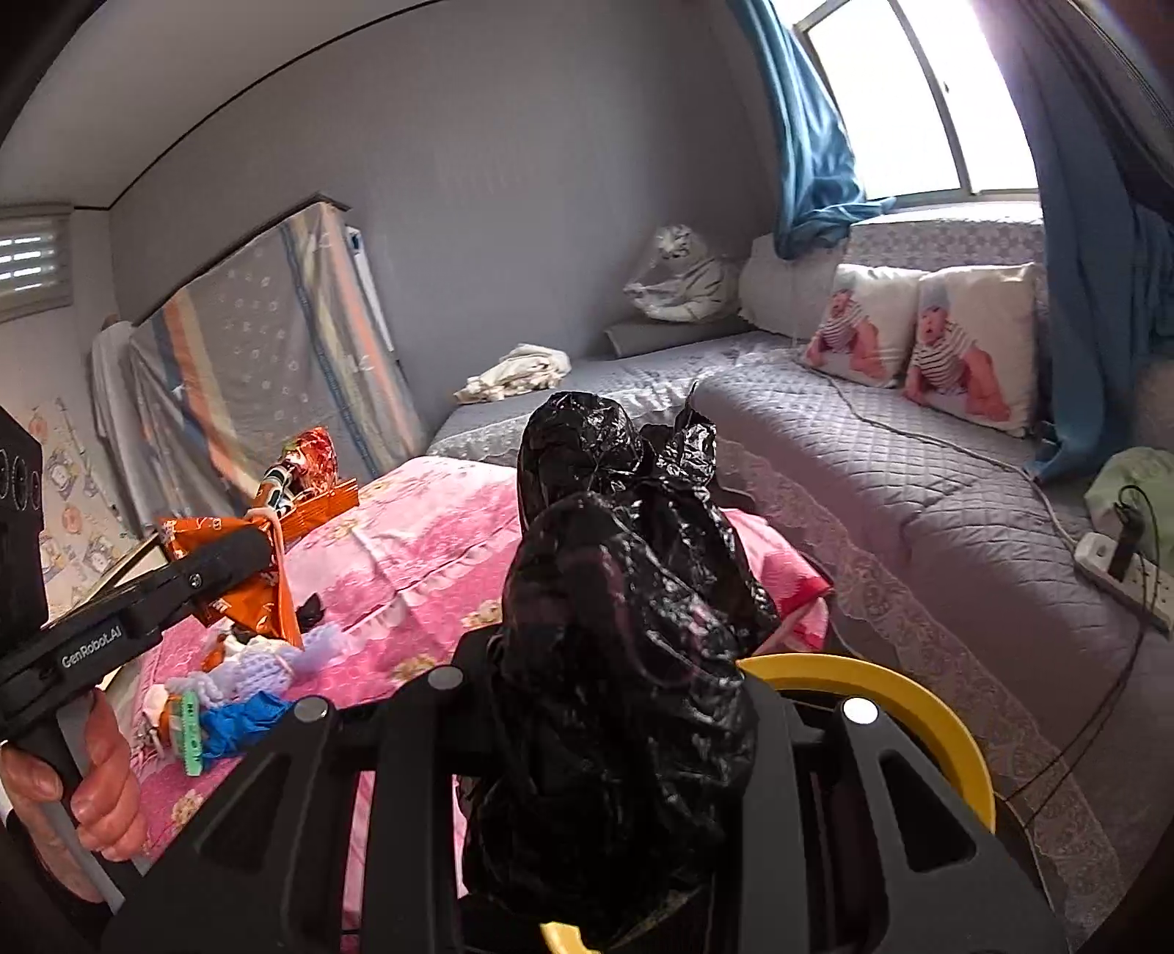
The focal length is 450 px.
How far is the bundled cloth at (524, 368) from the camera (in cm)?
199.2
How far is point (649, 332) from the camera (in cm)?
207.1
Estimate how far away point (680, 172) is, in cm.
204.1
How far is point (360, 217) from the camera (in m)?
1.91
